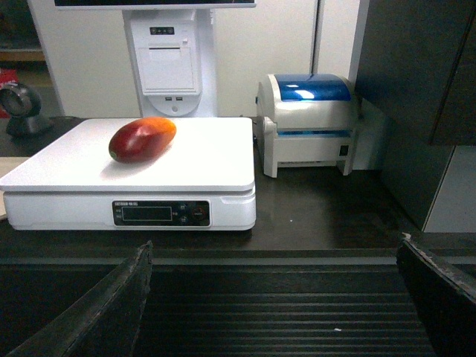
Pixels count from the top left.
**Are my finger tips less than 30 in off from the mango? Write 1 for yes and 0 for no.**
1

